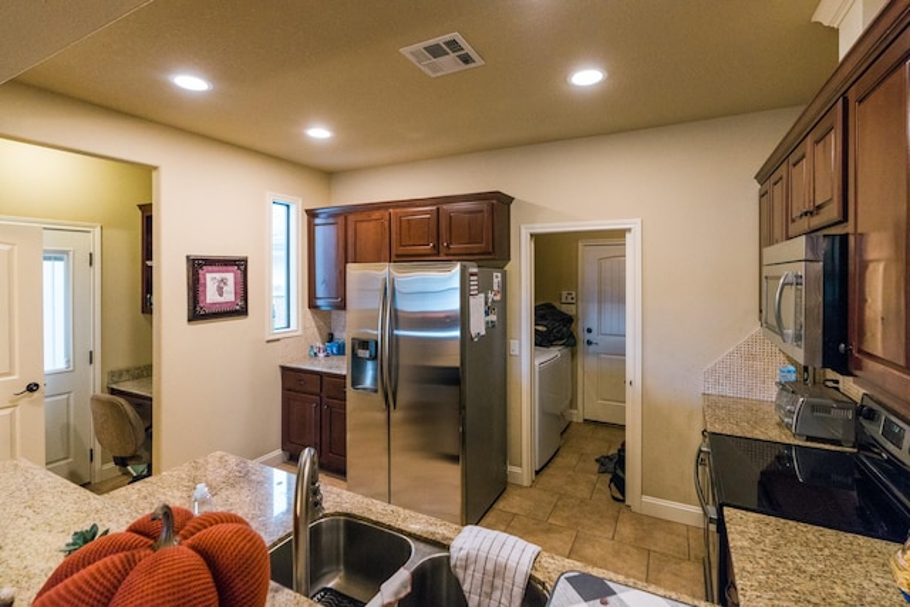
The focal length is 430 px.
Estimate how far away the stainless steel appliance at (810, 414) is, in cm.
197.9
